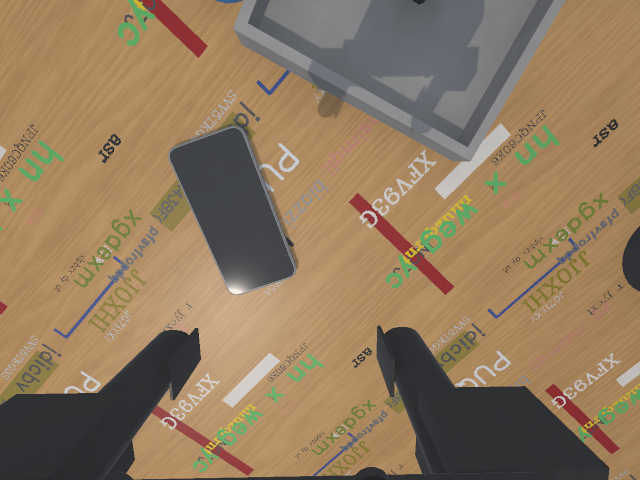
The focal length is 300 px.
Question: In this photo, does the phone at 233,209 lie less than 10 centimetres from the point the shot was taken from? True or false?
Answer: False.

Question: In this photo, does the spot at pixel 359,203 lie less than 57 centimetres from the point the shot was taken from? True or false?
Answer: True.

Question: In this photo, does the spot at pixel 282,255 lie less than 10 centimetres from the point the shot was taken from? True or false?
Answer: False.

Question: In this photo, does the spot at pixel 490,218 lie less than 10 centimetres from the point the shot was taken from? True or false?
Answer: False.

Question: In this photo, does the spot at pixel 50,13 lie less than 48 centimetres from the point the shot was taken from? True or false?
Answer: True.

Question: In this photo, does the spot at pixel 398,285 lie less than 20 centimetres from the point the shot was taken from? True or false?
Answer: False.

